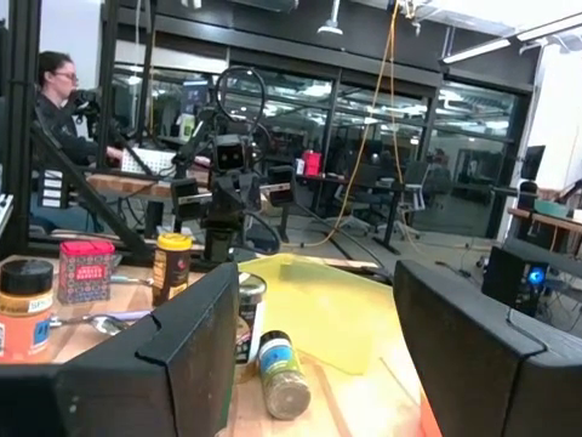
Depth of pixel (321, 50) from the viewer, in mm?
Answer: 4414 mm
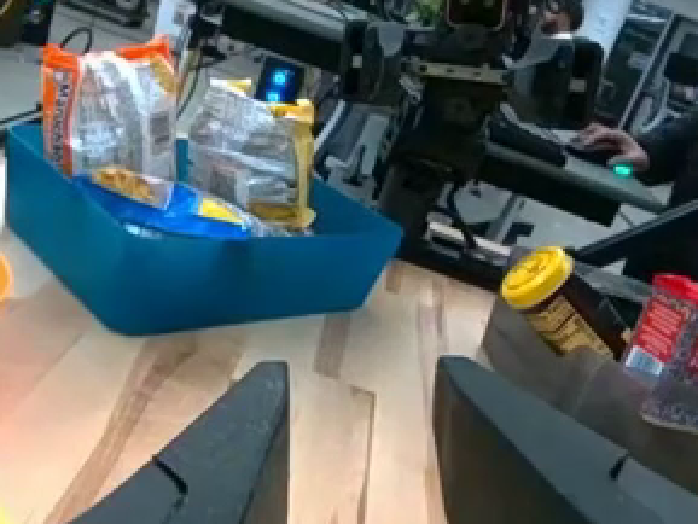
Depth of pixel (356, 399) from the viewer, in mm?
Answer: 484 mm
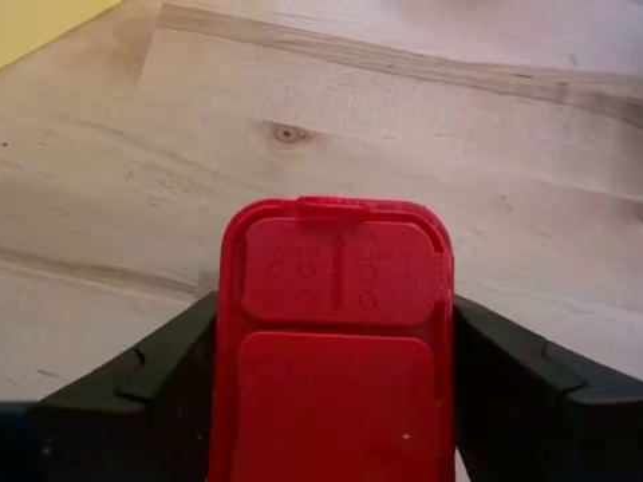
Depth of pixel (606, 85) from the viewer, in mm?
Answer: 187 mm
